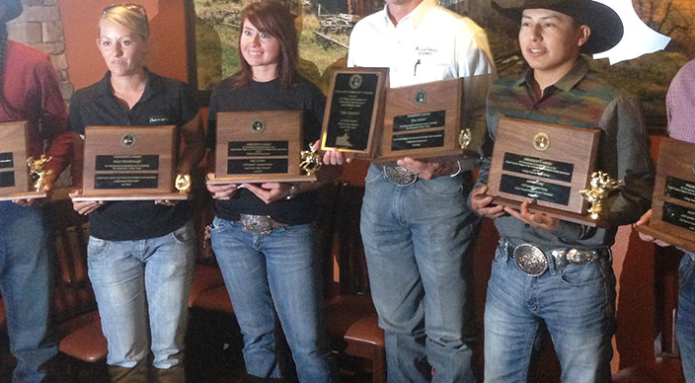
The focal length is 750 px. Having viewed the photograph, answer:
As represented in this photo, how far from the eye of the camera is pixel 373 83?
2576 millimetres

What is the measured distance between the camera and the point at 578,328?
7.20 ft

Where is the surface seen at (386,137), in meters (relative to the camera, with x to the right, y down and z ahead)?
(0.13, -0.18, 2.53)

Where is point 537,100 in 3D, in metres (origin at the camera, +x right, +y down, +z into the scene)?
(0.57, -0.28, 2.27)

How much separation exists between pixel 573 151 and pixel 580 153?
2 centimetres

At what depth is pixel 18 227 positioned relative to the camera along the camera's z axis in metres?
2.79

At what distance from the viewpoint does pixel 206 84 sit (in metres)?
4.14

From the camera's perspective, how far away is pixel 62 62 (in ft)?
13.9

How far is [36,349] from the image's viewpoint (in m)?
2.91

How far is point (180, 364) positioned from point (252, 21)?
4.26 ft

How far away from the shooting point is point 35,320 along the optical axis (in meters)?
2.88

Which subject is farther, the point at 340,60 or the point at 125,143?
the point at 340,60

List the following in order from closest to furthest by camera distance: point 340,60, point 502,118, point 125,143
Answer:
point 502,118 < point 125,143 < point 340,60

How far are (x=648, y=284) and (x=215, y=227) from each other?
175cm

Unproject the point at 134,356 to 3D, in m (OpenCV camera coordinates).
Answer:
(-0.79, 0.61, 2.81)

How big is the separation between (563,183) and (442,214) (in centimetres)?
51

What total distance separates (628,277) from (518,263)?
3.50 ft

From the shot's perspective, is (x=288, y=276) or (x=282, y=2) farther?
(x=282, y=2)

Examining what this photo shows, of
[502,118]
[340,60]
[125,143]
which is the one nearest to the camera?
[502,118]

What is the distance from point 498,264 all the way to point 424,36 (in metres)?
0.84

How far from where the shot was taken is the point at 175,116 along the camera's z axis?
274 centimetres

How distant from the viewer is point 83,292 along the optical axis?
11.4 ft

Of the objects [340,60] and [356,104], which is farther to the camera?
[340,60]
